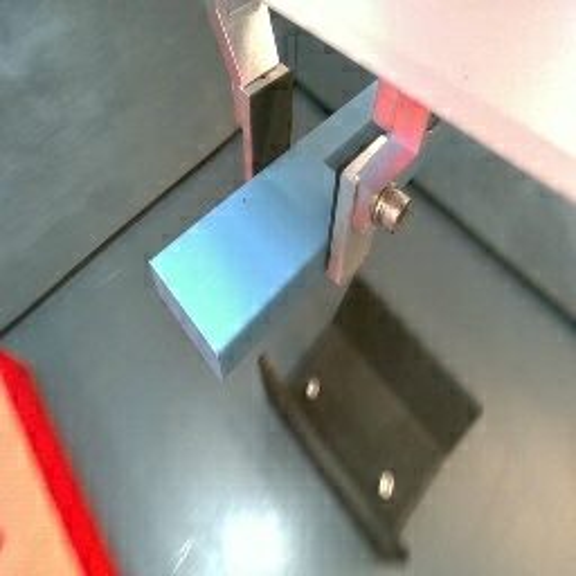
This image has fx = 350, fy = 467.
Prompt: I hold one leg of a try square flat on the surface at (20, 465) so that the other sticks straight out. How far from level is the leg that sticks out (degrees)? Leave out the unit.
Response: 89

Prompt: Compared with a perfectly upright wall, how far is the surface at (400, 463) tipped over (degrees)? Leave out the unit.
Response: 89

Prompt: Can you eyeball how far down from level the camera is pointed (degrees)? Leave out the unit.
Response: 60

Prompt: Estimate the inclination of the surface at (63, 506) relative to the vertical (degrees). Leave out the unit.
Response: 0

